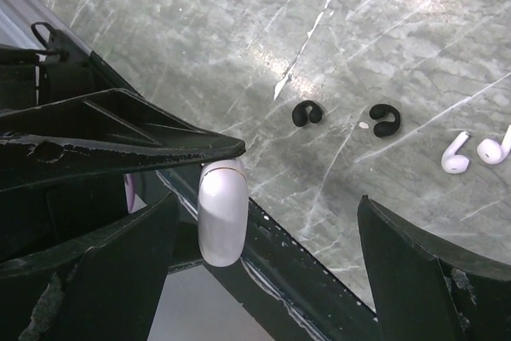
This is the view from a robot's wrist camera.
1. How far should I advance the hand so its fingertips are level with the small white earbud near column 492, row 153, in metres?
Roughly 0.07 m
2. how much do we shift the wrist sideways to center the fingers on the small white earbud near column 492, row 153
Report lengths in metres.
Right 0.15 m
